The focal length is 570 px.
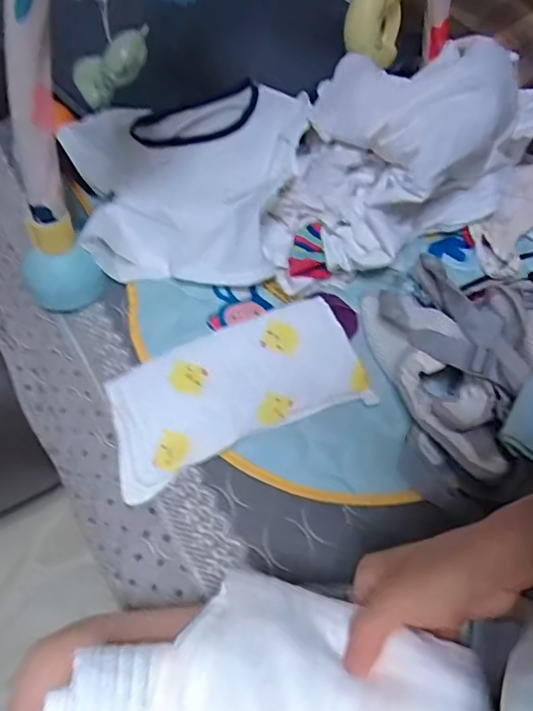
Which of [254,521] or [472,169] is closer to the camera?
[254,521]

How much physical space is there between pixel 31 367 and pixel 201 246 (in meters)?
0.239

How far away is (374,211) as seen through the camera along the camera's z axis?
0.636m

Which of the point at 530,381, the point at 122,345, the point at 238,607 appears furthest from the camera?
the point at 122,345

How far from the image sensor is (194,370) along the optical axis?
1.903 ft

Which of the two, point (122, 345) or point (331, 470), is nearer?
point (331, 470)

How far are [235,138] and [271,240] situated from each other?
0.139 metres

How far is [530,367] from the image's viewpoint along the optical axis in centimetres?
54.3

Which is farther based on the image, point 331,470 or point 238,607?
point 331,470

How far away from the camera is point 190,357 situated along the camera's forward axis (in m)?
0.601

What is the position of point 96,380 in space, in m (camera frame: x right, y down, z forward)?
(-0.184, 0.027, 0.613)

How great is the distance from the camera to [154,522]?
530mm

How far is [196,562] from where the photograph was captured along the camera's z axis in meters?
0.509

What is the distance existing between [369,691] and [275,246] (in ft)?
1.518

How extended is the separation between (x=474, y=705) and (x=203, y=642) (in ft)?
0.532

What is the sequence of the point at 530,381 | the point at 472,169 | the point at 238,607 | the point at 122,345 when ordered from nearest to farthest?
the point at 238,607 < the point at 530,381 < the point at 122,345 < the point at 472,169

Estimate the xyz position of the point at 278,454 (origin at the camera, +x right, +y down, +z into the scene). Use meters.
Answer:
(0.011, 0.096, 0.547)

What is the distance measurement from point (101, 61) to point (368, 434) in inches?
17.13

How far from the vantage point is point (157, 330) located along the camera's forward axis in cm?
63.0

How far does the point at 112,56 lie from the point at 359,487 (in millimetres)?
461

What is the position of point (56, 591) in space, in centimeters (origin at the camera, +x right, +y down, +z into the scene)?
(-33.0, 37.2, 89.3)

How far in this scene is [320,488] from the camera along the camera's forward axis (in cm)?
53.8

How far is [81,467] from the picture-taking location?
1.883 feet
